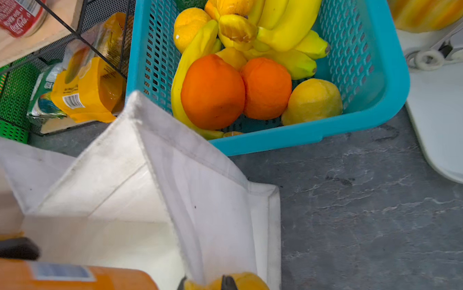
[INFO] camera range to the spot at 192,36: 0.330 m.
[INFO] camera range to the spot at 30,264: 0.089 m.
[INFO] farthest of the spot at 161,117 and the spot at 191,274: The spot at 161,117.
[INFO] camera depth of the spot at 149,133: 0.090 m.
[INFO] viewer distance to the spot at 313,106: 0.253 m.
